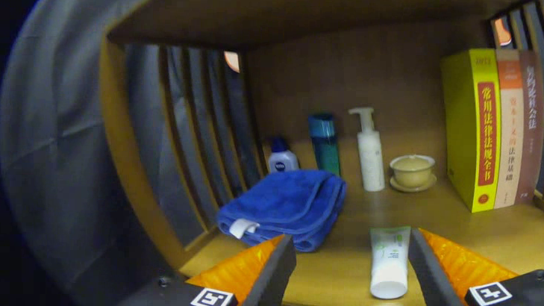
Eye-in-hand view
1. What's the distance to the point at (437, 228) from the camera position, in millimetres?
approx. 267 millimetres
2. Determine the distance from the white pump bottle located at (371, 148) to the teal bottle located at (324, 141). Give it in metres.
approx. 0.091 metres
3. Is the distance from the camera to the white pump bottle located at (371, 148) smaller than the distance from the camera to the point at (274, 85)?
yes
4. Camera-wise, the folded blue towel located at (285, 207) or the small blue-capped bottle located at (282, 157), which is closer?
the folded blue towel
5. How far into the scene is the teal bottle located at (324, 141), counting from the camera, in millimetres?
approx. 455 millimetres
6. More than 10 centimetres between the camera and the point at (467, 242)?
yes
